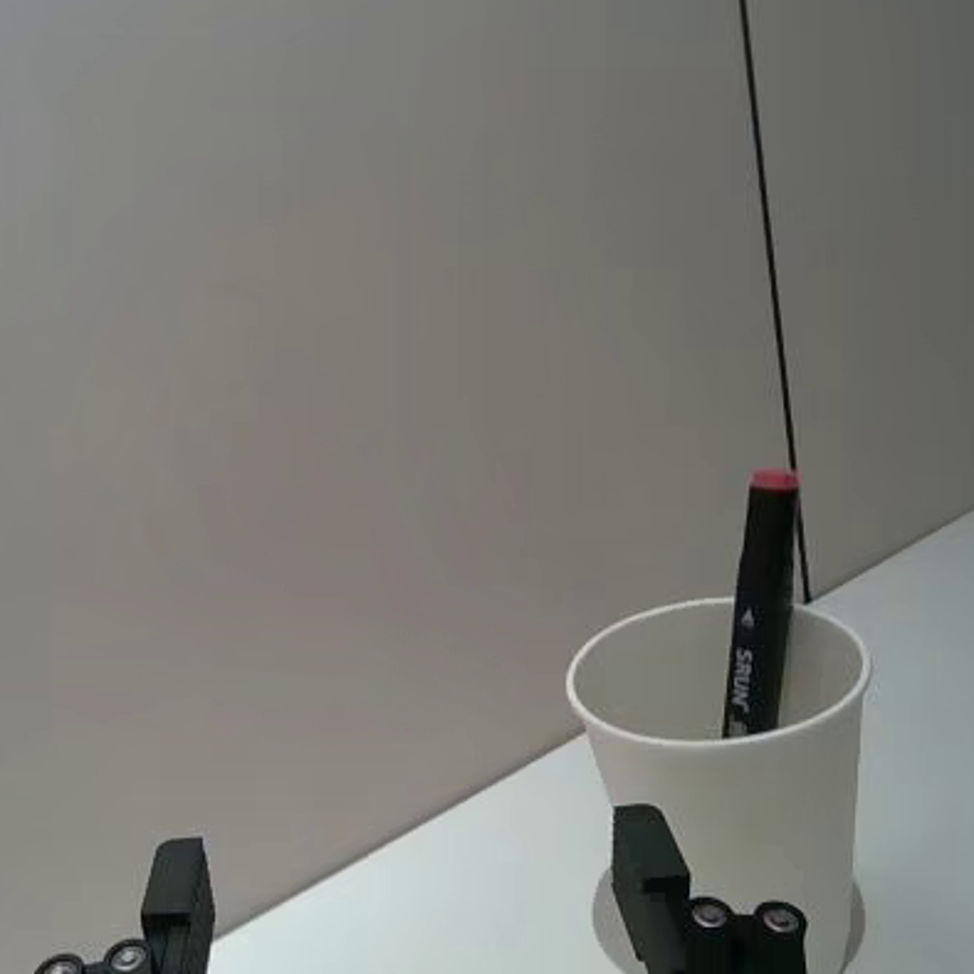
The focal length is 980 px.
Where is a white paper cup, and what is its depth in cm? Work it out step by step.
Pixel: (723, 782)
Edge pixels: (604, 787), (856, 803)
Size in the image = sqrt((856 - 604)**2 + (803 - 787)**2) = 253 px
Actual size ~ 7.5 cm
Depth = focal length * actual size / size in the image = 980 * 7.5 / 253 = 29.1 cm
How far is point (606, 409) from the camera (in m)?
0.440
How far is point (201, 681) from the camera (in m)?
0.382
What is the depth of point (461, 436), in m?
0.410
